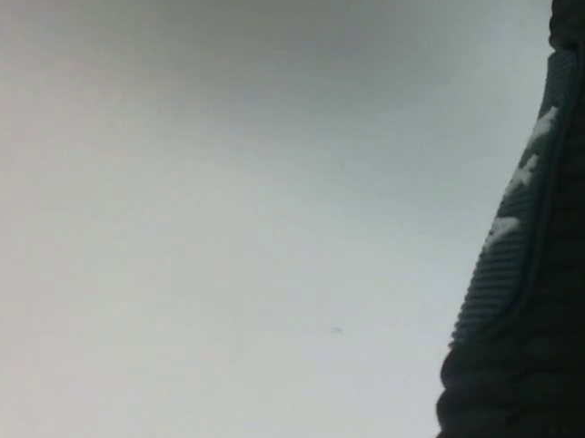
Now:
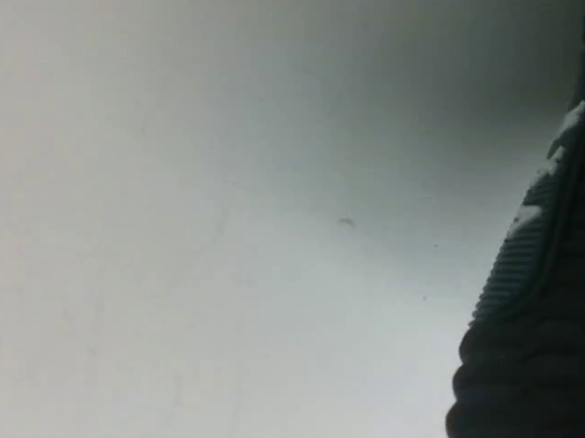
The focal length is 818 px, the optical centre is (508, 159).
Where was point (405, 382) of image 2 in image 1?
out of view
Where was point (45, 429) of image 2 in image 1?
out of view
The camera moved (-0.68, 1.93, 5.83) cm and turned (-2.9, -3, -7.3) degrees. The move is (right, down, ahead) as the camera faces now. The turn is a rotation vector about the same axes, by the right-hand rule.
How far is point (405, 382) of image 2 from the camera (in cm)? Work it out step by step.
Match in image 1: out of view, so can't triangulate
Depth ≈ 22.9 cm
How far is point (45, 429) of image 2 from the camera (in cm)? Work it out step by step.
Match in image 1: out of view, so can't triangulate
Depth ≈ 18.7 cm
